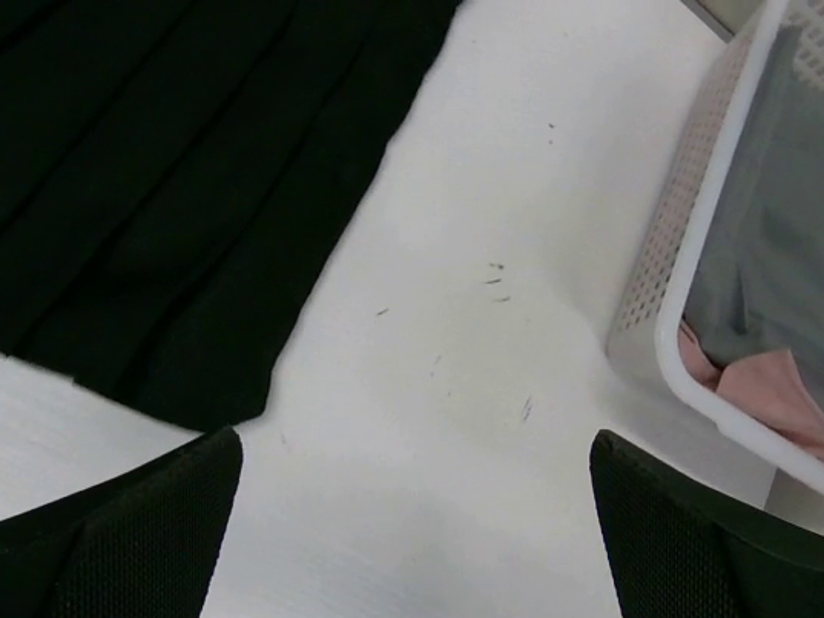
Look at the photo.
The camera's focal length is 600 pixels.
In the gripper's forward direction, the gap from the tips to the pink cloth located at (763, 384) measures 13.6 cm.
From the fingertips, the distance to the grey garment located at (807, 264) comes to 35.1 cm.
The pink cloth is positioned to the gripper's right.
